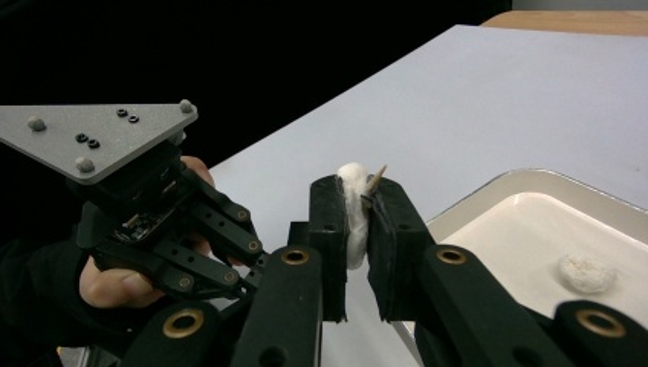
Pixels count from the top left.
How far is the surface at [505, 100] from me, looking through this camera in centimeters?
34.4 centimetres.
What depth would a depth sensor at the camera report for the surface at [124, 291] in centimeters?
17.5 centimetres.
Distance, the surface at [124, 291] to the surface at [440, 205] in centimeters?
22.9 centimetres.
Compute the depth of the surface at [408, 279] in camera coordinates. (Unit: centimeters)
7.6 centimetres.
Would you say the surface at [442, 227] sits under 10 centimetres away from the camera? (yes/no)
No.
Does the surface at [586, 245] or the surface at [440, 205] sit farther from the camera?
The surface at [440, 205].
